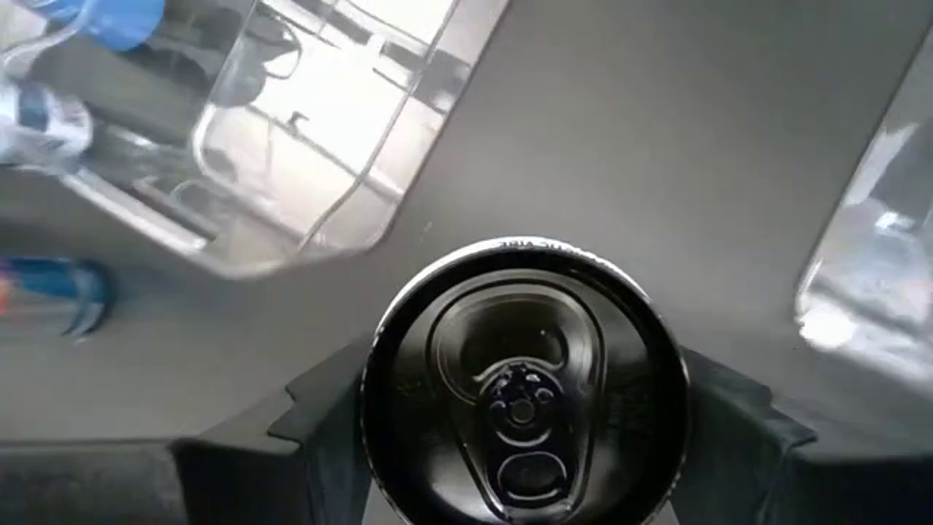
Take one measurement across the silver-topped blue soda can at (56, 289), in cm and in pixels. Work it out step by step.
Actual span ~ 4.9 cm
Edges: (56, 258), (56, 334)
Apparent span = 334 - 258 = 76 px
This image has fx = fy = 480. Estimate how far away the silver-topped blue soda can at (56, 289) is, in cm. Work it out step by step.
Depth = focal length * actual span / apparent span = 480 * 4.9 / 76 = 30.9 cm
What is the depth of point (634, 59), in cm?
27.3
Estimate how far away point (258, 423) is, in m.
0.07
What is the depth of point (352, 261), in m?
0.29
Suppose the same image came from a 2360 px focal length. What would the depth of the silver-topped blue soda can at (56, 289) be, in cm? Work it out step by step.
Depth = focal length * actual span / apparent span = 2360 * 4.9 / 76 = 152.2 cm
